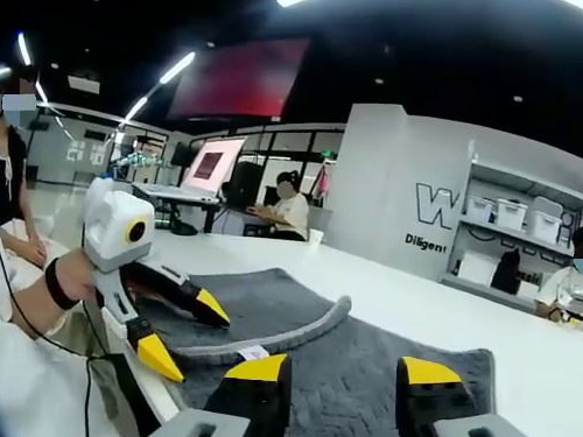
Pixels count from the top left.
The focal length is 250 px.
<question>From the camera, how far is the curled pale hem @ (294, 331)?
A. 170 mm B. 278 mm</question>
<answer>B</answer>
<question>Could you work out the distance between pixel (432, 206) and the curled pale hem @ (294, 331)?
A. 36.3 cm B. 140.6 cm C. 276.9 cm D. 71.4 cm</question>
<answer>C</answer>
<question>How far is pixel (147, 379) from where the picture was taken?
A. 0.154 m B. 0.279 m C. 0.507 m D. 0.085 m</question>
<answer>A</answer>
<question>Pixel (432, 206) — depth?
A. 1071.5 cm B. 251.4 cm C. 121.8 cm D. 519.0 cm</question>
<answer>B</answer>
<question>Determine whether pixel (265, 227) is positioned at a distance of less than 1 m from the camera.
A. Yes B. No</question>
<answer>B</answer>
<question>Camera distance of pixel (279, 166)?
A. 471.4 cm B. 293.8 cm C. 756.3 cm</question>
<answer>A</answer>
